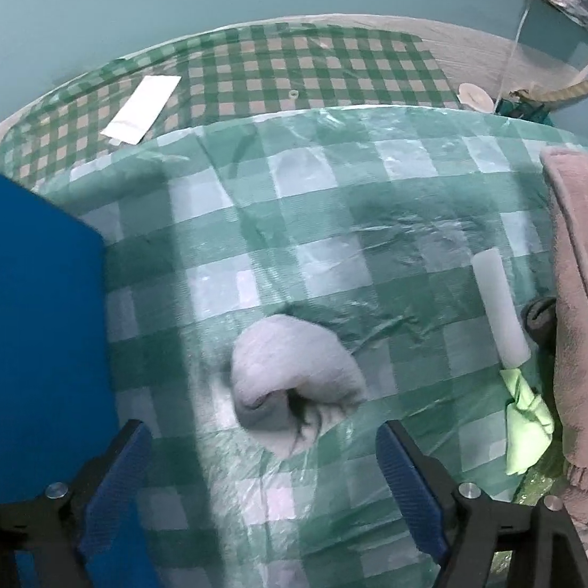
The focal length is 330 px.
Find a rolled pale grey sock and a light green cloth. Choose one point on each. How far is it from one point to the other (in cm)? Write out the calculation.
Rolled pale grey sock: pixel (296, 383), depth: about 12.3 cm
Light green cloth: pixel (528, 423), depth: about 13.2 cm
Gap across the image: about 13.8 cm
Depth gap = 13.2 - 12.3 = 0.9 cm
Distance = sqrt(gap across the image^2 + depth gap^2) = sqrt(13.8^2 + 0.9^2) = 13.8 cm
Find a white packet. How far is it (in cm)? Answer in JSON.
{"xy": [145, 108], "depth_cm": 54.4}
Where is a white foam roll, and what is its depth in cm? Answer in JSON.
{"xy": [501, 308], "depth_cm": 14.8}
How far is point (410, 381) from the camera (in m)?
0.161
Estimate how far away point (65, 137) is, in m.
0.573
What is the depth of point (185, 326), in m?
0.173
